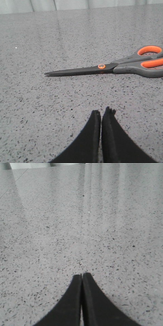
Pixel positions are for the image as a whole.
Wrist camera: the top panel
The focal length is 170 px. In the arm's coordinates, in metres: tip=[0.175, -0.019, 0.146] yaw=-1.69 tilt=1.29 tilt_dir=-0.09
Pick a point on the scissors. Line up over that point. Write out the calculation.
Scissors: at (128, 64)
Spot straight below the gripper: (103, 154)
Gap right in the image ≈ 0.037 m
Gap up in the image ≈ 0.126 m
Image right, in the arm's axes = (cos(yaw), sin(yaw)) = (cos(-1.69), sin(-1.69)) = (-0.119, -0.993)
Image up, in the arm's axes = (-sin(yaw), cos(yaw)) = (0.993, -0.119)
Move = gap right · image right + gap up · image up = 0.037 · (-0.119, -0.993) + 0.126 · (0.993, -0.119) = (0.121, -0.052) m
New position = tip + move = (0.175, -0.019) + (0.121, -0.052) = (0.296, -0.071) m
Length of the move = √(0.121² + (-0.052)²) = 0.132 m
Lined up to begin with (within 0.02 m)? 0.132 ≥ 0.02, so no
